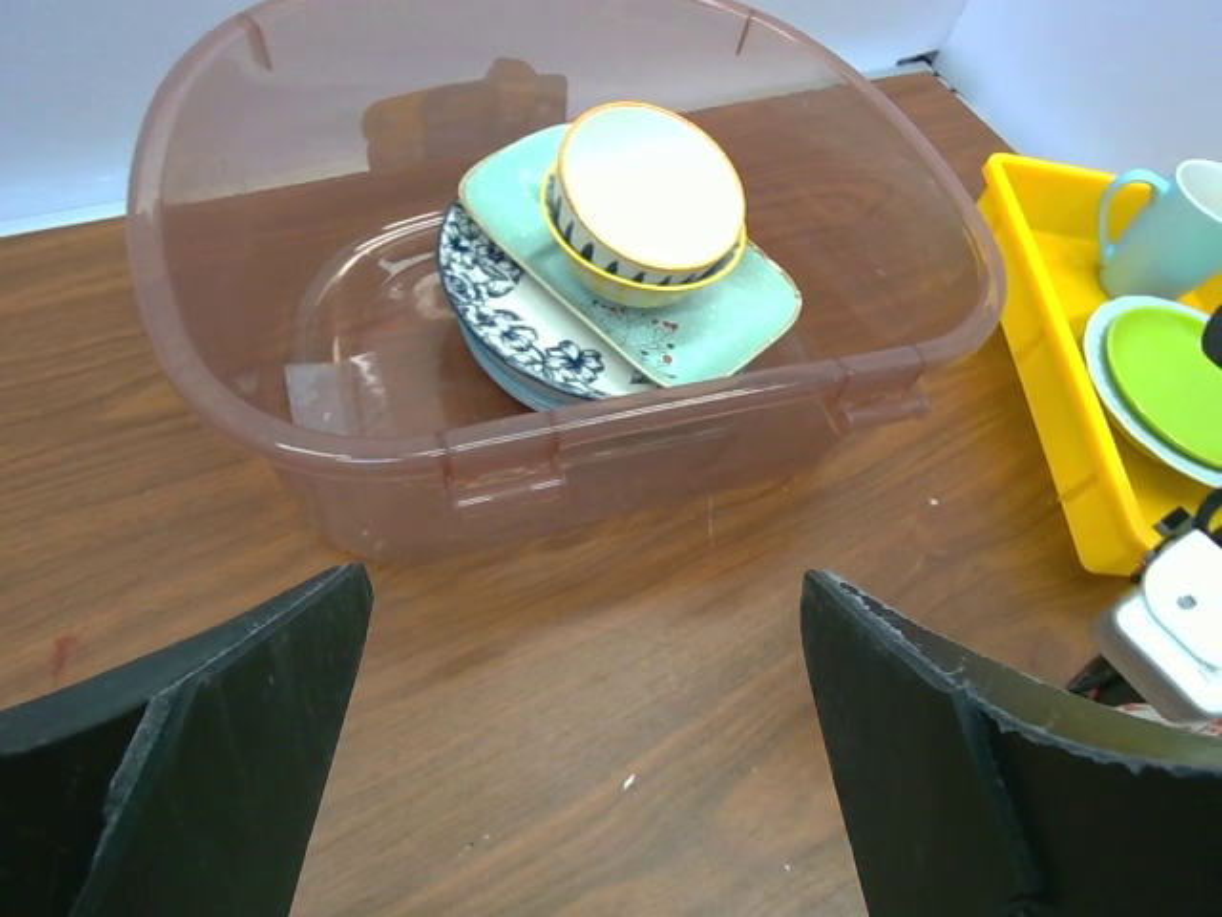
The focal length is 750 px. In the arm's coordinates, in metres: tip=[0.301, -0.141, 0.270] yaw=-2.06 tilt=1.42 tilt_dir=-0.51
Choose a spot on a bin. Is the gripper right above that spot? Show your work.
Bin: at (631, 449)
Where the gripper would land: (522, 799)
Error right in the picture ~ 0.033 m
Error up in the picture ~ 0.122 m
Picture right, in the arm's axes = (cos(yaw), sin(yaw)) = (cos(-2.06), sin(-2.06)) = (-0.470, -0.883)
Picture up, in the arm's axes = (-sin(yaw), cos(yaw)) = (0.883, -0.470)
Move = error right * picture right + error up * picture up = 0.033 * (-0.470, -0.883) + 0.122 * (0.883, -0.470) = (0.092, -0.086) m
New position = tip + move = (0.301, -0.141) + (0.092, -0.086) = (0.393, -0.227) m
Length of the move = sqrt(0.092**2 + (-0.086)**2) = 0.126 m
Lined up (within 0.02 m)? 0.126 >= 0.02, so no
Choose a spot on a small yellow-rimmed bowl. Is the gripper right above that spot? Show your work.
Small yellow-rimmed bowl: at (650, 191)
Where the gripper would land: (522, 799)
Error right in the picture ~ 0.043 m
Error up in the picture ~ 0.290 m
Picture right, in the arm's axes = (cos(yaw), sin(yaw)) = (cos(-2.06), sin(-2.06)) = (-0.470, -0.883)
Picture up, in the arm's axes = (-sin(yaw), cos(yaw)) = (0.883, -0.470)
Move = error right * picture right + error up * picture up = 0.043 * (-0.470, -0.883) + 0.290 * (0.883, -0.470) = (0.236, -0.174) m
New position = tip + move = (0.301, -0.141) + (0.236, -0.174) = (0.537, -0.315) m
Length of the move = sqrt(0.236**2 + (-0.174)**2) = 0.293 m
Lined up (within 0.02 m)? 0.293 >= 0.02, so no
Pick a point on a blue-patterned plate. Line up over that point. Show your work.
Blue-patterned plate: at (501, 316)
Where the gripper would land: (522, 799)
Error right in the picture ~ -0.034 m
Error up in the picture ~ 0.262 m
Picture right, in the arm's axes = (cos(yaw), sin(yaw)) = (cos(-2.06), sin(-2.06)) = (-0.470, -0.883)
Picture up, in the arm's axes = (-sin(yaw), cos(yaw)) = (0.883, -0.470)
Move = error right * picture right + error up * picture up = -0.034 * (-0.470, -0.883) + 0.262 * (0.883, -0.470) = (0.247, -0.093) m
New position = tip + move = (0.301, -0.141) + (0.247, -0.093) = (0.548, -0.234) m
Length of the move = sqrt(0.247**2 + (-0.093)**2) = 0.264 m
Already lined up (within 0.02 m)? 0.264 >= 0.02, so no
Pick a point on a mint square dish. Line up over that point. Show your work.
Mint square dish: at (745, 316)
Where the gripper would land: (522, 799)
Error right in the picture ~ 0.116 m
Error up in the picture ~ 0.273 m
Picture right, in the arm's axes = (cos(yaw), sin(yaw)) = (cos(-2.06), sin(-2.06)) = (-0.470, -0.883)
Picture up, in the arm's axes = (-sin(yaw), cos(yaw)) = (0.883, -0.470)
Move = error right * picture right + error up * picture up = 0.116 * (-0.470, -0.883) + 0.273 * (0.883, -0.470) = (0.187, -0.231) m
New position = tip + move = (0.301, -0.141) + (0.187, -0.231) = (0.488, -0.372) m
Length of the move = sqrt(0.187**2 + (-0.231)**2) = 0.297 m
Already lined up (within 0.02 m)? 0.297 >= 0.02, so no
